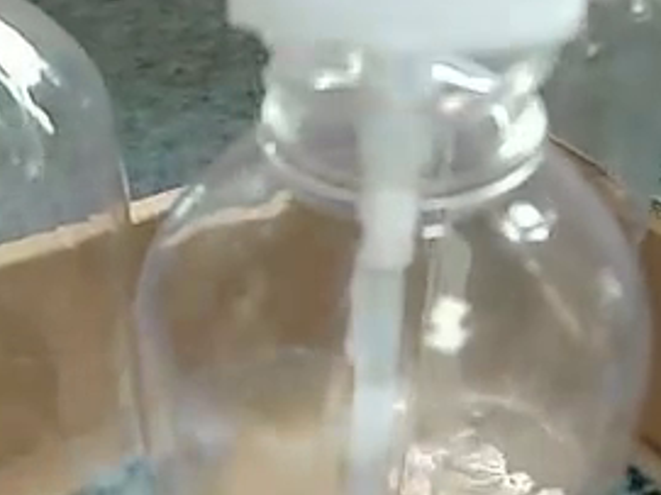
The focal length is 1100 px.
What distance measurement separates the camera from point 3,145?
0.380 ft

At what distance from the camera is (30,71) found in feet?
0.38

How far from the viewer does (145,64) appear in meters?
0.32

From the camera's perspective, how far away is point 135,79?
0.31 m

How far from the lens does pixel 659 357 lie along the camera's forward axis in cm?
18.6

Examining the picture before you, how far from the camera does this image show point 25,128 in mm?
117

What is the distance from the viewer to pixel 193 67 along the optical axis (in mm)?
317
